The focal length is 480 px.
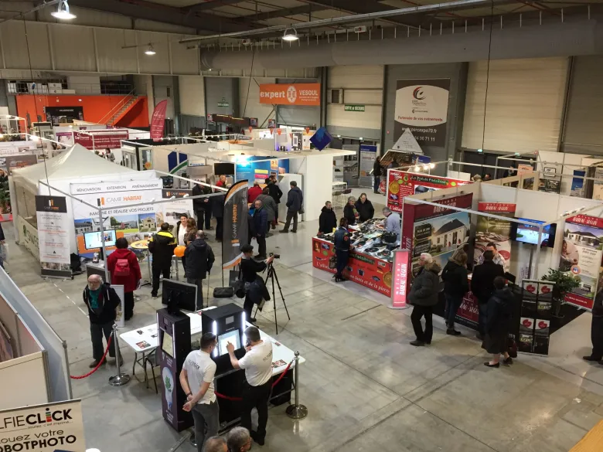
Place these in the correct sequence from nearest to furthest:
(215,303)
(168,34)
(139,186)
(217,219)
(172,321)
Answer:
(172,321) → (215,303) → (139,186) → (217,219) → (168,34)

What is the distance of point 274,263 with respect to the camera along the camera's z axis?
32.4 feet

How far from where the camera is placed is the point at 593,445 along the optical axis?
2.21m

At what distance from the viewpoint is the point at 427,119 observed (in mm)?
17016

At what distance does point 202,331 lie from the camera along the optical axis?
15.7 ft

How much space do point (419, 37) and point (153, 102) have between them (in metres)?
21.8

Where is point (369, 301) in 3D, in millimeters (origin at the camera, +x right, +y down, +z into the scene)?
(1149, 1287, 8102)

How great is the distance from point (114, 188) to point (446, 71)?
39.2 ft

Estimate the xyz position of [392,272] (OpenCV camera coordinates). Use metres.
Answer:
(1.50, 0.77, 7.88)

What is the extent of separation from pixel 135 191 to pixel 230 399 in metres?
5.92

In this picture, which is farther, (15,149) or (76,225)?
(15,149)

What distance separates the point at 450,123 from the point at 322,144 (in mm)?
5533

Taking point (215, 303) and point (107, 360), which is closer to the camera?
point (107, 360)

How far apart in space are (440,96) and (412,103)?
121 centimetres

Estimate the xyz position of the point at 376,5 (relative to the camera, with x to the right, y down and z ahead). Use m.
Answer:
(1.97, -5.81, 12.58)

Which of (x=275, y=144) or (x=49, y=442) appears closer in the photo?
(x=49, y=442)

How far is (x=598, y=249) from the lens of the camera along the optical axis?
764 centimetres

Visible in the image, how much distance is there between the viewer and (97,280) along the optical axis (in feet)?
18.1

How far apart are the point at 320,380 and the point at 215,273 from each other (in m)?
4.16

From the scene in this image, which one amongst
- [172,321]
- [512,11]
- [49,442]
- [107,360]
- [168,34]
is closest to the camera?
[49,442]

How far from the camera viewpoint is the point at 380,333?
699 cm

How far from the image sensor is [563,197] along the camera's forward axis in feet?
27.3

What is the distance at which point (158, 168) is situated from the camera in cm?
1453
